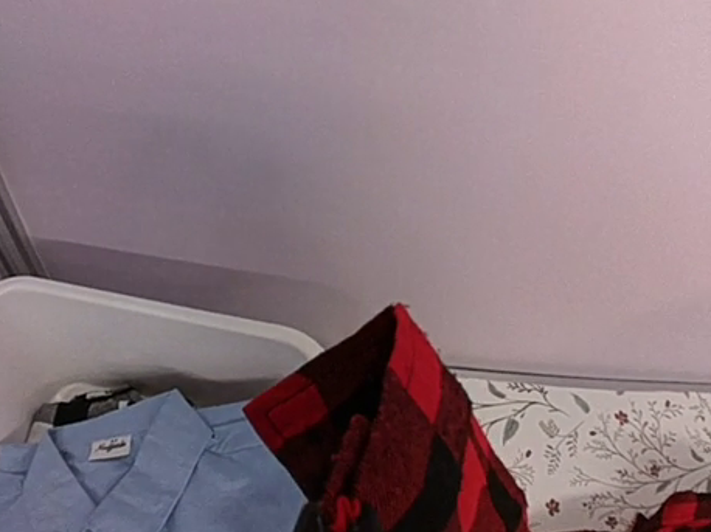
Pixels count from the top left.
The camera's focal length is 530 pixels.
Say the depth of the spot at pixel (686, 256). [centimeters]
40.3 cm or so.

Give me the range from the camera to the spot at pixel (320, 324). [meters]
Somewhere near 0.510 m.

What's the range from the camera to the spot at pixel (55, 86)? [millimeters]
I'd estimate 298 mm.

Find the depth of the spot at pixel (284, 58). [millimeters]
287 mm from the camera.

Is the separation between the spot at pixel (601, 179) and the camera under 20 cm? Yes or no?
No.

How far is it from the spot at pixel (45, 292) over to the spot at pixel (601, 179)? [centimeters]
Around 41.4 cm, point to point.

